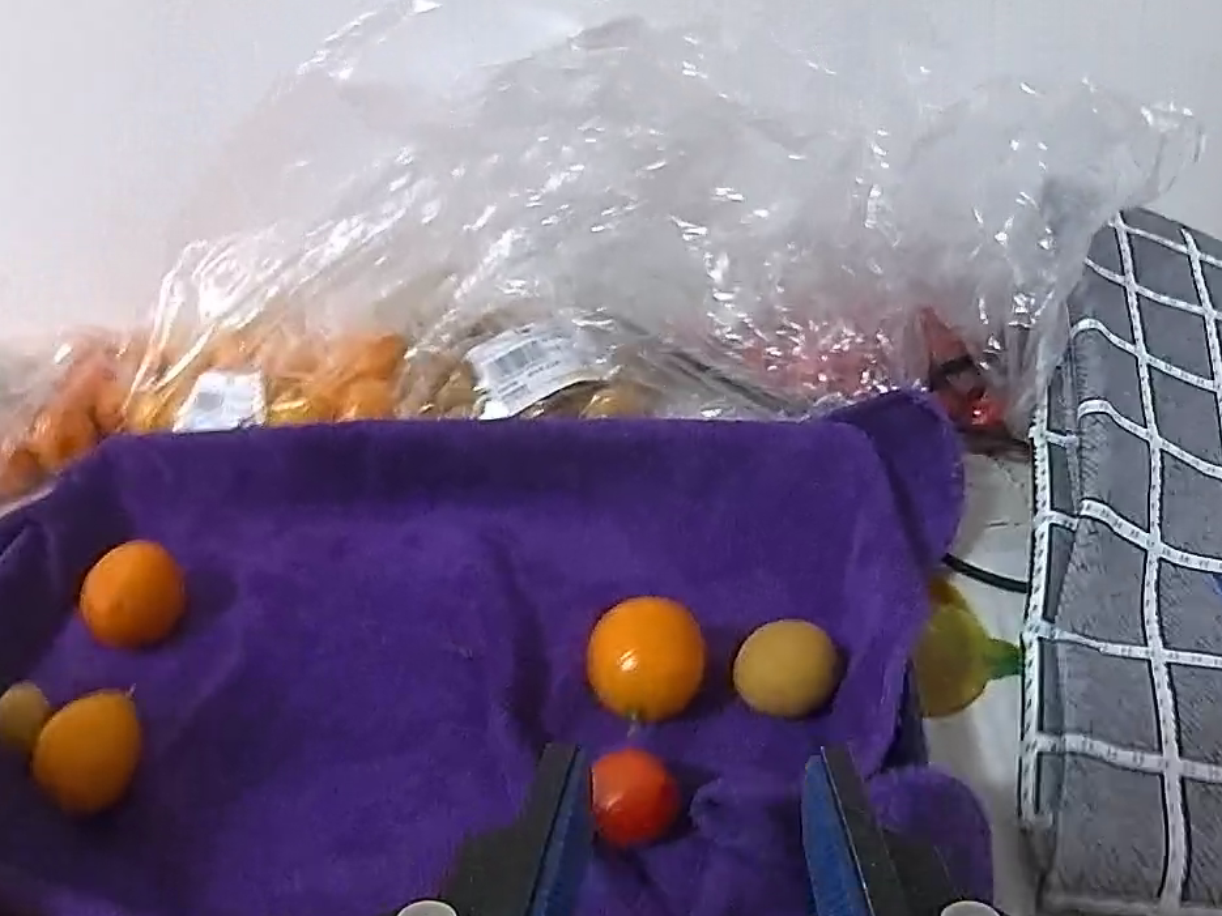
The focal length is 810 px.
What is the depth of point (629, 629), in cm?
21.1
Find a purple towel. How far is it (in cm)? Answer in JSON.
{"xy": [370, 668], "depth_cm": 23.6}
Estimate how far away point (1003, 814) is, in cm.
19.8
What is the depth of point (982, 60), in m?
0.364
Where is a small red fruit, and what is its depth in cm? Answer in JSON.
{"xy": [631, 792], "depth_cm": 18.2}
